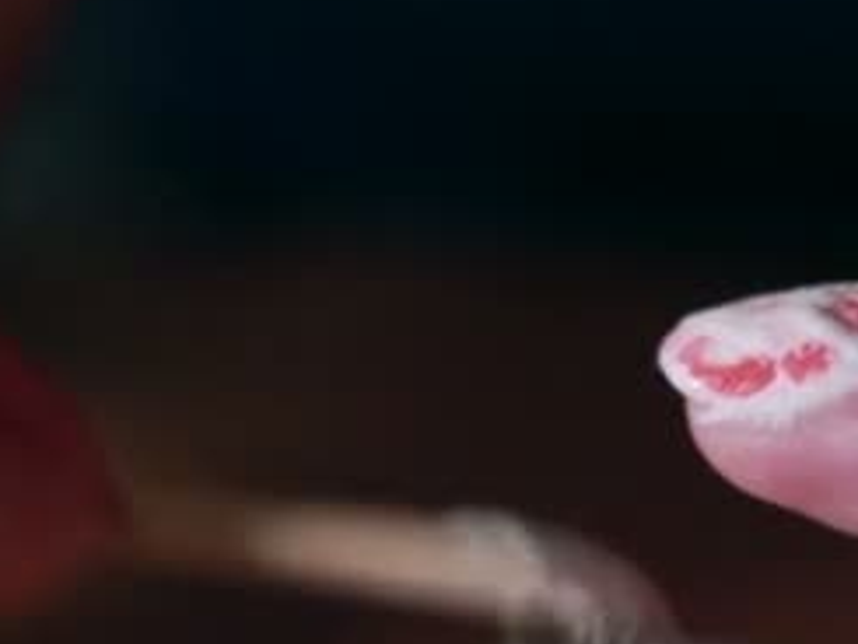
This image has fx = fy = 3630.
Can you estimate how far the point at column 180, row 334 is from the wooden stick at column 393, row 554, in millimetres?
The distance is about 75mm.
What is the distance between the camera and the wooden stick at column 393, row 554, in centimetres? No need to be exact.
Around 22cm.
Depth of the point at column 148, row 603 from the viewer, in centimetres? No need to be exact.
24cm from the camera.
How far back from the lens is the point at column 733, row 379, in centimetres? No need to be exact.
Its depth is about 17cm.
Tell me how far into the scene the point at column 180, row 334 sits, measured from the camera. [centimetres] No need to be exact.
I'd estimate 29cm.
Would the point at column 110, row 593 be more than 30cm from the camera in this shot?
No.
